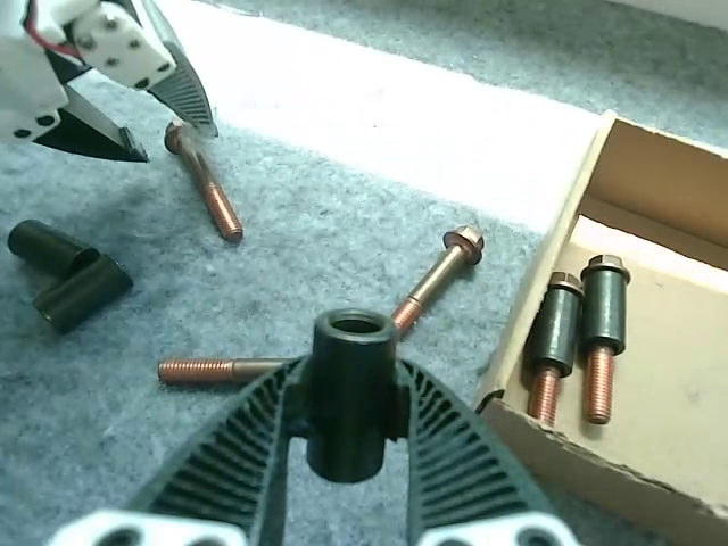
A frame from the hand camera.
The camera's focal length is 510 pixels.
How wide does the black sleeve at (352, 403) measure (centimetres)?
roughly 2.2 centimetres

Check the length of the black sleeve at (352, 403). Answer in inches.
I make the black sleeve at (352, 403) about 1.6 inches.

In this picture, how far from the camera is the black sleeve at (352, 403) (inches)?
Roughly 4.5 inches from the viewpoint.

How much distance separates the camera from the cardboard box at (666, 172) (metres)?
Approximately 0.243 metres.

